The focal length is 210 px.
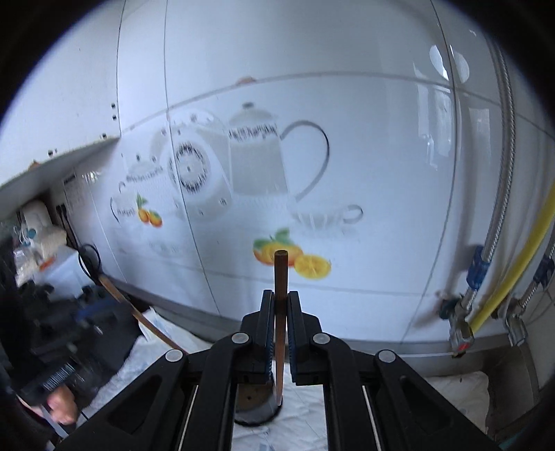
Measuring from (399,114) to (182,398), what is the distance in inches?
9.54

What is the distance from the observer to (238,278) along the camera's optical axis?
309 mm

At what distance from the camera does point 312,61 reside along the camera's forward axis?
5.82 inches

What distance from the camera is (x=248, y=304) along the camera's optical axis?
333mm

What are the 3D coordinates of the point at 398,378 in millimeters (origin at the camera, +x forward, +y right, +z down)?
(52, 40, 46)

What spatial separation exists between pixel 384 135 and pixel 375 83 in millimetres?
53

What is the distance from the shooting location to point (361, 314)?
272 mm

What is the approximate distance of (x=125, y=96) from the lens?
0.697 feet

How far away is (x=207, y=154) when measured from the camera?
22.7 centimetres

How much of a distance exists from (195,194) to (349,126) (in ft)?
0.665

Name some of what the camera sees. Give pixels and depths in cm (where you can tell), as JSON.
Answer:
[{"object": "holder", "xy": [255, 404], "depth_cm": 22.7}, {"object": "yellow hose", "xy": [513, 274]}]

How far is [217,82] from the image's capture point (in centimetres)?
18.1

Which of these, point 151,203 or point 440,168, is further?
point 151,203

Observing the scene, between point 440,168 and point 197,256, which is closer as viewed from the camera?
point 440,168

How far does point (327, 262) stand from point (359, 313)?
0.099m

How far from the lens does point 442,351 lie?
23.5 centimetres

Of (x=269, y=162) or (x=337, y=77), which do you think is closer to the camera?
(x=337, y=77)

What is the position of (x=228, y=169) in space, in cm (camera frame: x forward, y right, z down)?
(23.0, -5.8, -8.0)
